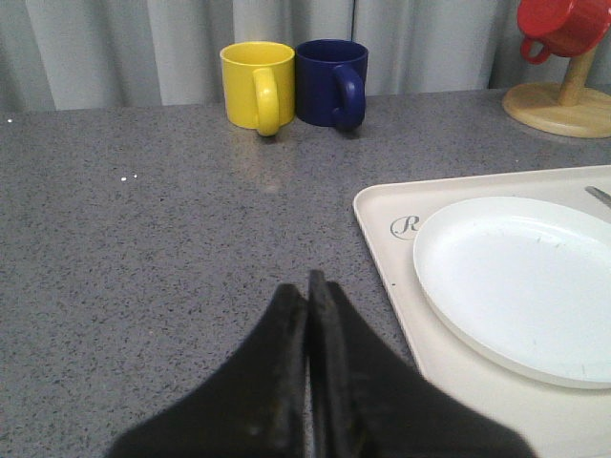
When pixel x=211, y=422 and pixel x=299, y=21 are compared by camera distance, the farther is pixel x=299, y=21.
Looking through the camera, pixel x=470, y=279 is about 35.9 cm away.
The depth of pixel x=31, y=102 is 64.7 cm.
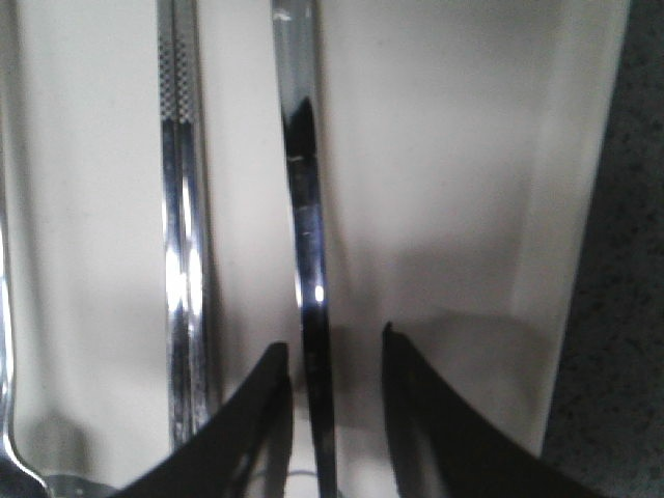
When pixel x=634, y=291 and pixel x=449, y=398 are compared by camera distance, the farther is pixel x=634, y=291.
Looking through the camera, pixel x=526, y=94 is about 11.2 cm away.
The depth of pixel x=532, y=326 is 12.1 cm.
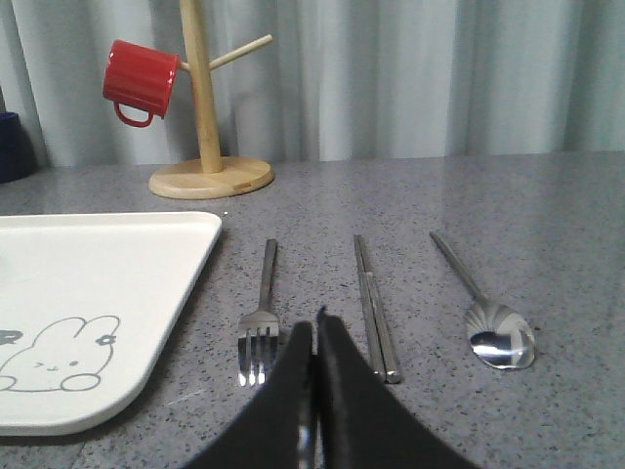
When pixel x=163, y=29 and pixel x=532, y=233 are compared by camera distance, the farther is pixel x=163, y=29.
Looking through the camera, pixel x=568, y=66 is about 62.0 cm away.
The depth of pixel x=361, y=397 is 7.9 cm.
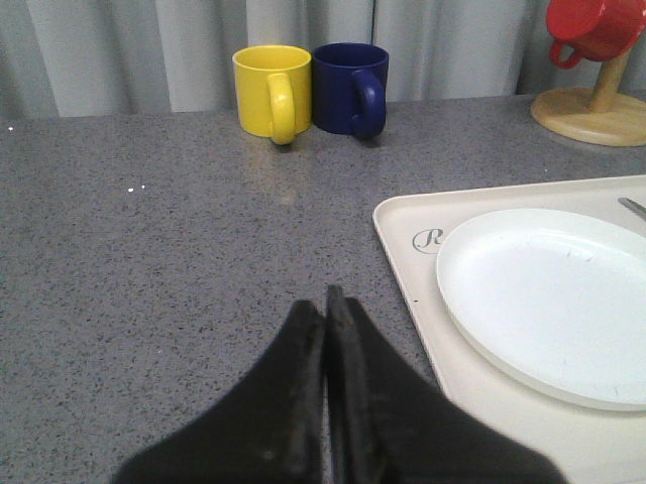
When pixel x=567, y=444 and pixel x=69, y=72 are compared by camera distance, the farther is pixel x=69, y=72.
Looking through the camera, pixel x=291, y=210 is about 45.2 cm away.
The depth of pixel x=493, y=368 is 31.0 cm.
